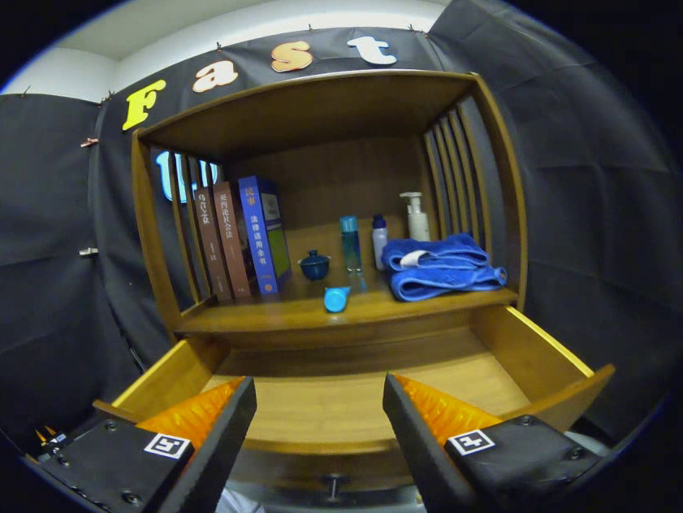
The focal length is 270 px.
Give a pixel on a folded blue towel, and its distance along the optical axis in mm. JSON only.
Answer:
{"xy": [439, 260], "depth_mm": 390}

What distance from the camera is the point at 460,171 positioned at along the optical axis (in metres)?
0.486

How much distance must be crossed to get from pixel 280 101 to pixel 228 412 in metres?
0.489

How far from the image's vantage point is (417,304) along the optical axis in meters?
0.364

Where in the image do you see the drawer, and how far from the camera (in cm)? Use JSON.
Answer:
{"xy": [329, 395], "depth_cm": 33.2}

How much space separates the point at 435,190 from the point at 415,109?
23.6 cm

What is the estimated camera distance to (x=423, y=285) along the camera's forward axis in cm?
38.2

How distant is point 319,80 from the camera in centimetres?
32.6

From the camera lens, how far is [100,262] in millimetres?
984

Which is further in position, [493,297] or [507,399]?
[493,297]

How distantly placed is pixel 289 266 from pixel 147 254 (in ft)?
1.182

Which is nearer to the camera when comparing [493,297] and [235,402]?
[235,402]

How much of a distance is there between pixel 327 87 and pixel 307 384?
54.8cm

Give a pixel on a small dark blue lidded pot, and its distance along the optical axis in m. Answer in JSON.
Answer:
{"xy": [314, 263], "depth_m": 0.572}

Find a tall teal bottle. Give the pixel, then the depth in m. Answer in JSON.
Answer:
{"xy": [349, 243], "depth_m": 0.581}

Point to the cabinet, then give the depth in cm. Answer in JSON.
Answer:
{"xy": [151, 215], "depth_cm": 36.2}

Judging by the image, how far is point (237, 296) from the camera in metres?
0.534

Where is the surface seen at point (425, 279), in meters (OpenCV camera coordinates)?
(0.123, 0.036, 0.373)

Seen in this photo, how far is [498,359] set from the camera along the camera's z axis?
0.334 m

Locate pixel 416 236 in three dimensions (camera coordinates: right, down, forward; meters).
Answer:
(0.163, -0.052, 0.564)

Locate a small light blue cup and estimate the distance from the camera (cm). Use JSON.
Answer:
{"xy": [335, 299], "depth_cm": 38.7}

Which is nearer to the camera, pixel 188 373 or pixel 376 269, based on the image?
pixel 188 373

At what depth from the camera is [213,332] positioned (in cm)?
36.0
